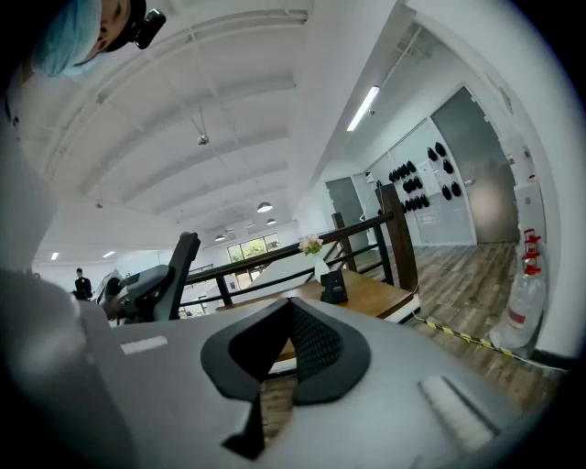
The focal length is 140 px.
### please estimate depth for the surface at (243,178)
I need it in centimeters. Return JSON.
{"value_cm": 488.8}

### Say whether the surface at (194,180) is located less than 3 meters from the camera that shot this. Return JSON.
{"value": false}

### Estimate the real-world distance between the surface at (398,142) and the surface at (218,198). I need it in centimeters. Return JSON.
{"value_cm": 630.4}

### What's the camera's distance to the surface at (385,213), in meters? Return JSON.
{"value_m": 1.225}

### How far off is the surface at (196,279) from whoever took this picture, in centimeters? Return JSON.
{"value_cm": 111.1}

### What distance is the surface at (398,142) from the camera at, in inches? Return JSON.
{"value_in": 95.2}

